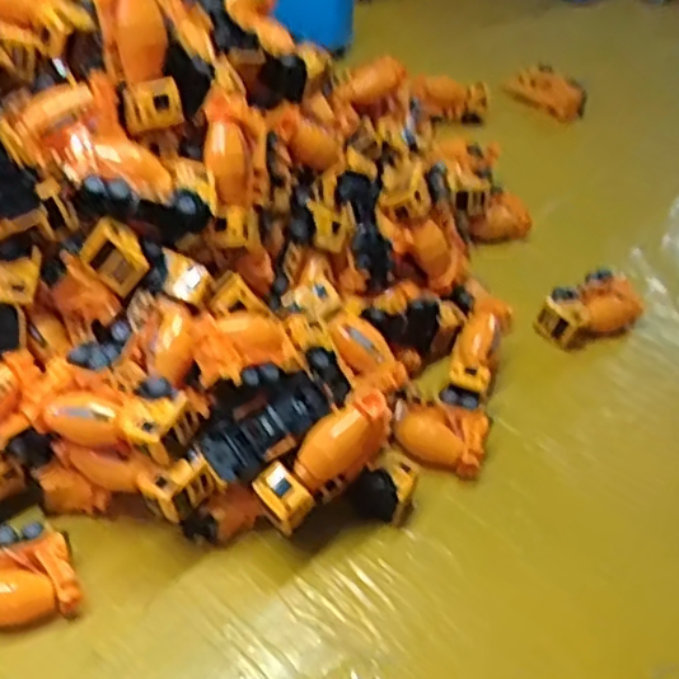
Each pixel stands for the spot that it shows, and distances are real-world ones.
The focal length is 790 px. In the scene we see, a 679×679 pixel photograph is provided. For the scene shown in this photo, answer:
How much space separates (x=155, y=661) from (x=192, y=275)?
257mm

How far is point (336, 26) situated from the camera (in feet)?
3.801

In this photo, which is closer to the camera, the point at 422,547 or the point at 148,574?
the point at 148,574

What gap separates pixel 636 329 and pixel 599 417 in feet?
0.386

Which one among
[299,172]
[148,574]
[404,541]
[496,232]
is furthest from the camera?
[496,232]

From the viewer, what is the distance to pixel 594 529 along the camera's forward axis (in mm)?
626

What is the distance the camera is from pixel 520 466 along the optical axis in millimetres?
627

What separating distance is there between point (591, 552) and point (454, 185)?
387 mm

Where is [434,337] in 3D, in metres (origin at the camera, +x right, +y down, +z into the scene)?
(0.081, 0.001, 0.701)

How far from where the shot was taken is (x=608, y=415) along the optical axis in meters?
0.701

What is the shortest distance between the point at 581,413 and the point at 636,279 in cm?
23.9

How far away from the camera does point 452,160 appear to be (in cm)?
88.6

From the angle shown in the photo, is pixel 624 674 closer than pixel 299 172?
Yes

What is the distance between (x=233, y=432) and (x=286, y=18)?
863 mm

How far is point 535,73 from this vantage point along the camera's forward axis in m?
1.134

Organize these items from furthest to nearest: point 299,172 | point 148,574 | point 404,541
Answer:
point 299,172 → point 404,541 → point 148,574

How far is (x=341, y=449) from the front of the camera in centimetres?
50.9

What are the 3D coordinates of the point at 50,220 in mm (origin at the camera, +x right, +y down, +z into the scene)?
(-206, -83, 554)

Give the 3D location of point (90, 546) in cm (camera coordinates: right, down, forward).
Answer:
(-17.1, 14.2, 51.5)

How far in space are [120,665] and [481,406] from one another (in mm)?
331

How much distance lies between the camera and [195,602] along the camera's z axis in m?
0.490

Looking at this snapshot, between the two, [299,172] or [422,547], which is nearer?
[422,547]

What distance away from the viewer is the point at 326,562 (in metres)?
0.531
